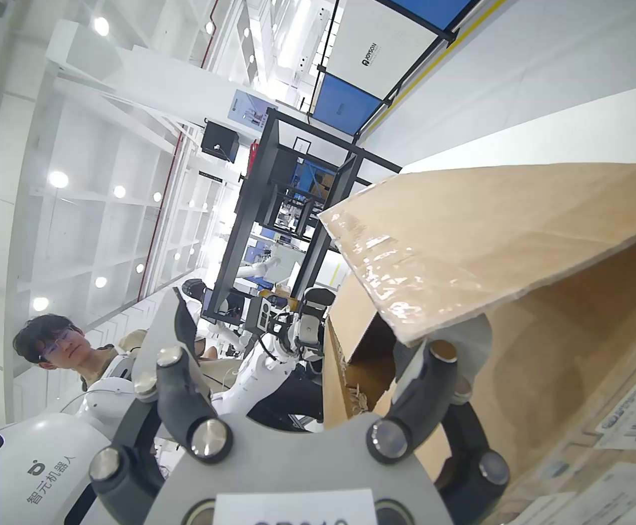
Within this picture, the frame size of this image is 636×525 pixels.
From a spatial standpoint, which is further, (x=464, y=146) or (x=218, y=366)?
(x=218, y=366)

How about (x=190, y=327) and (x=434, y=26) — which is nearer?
(x=190, y=327)

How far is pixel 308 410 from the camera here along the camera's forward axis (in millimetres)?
1028

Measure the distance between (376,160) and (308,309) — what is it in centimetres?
68.0

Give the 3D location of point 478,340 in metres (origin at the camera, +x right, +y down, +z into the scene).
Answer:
(0.053, 0.027, 0.081)

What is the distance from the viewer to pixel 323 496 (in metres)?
0.05

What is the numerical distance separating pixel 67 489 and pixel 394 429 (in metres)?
0.51

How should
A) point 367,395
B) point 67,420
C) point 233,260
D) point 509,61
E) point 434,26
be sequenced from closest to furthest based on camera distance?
1. point 367,395
2. point 67,420
3. point 233,260
4. point 509,61
5. point 434,26

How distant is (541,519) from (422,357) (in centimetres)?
25.7

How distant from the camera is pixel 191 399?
68 millimetres

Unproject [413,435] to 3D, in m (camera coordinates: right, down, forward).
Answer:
(0.024, 0.045, 0.062)

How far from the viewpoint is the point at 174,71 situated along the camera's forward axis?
3.42m

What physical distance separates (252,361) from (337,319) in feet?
1.07

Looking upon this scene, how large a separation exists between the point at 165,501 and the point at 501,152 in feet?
1.68

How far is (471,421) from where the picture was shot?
0.257 ft

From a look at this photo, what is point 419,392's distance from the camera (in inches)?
2.71

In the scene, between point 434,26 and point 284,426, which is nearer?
point 284,426

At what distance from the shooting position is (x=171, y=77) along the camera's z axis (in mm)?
3441

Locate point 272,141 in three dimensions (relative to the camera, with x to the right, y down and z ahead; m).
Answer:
(-0.182, -0.455, 0.930)

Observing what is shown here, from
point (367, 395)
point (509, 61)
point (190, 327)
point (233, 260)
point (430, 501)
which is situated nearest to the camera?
point (430, 501)

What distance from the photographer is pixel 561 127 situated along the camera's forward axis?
0.944 ft

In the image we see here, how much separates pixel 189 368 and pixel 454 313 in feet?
0.29

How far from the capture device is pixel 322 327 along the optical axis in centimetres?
46.4
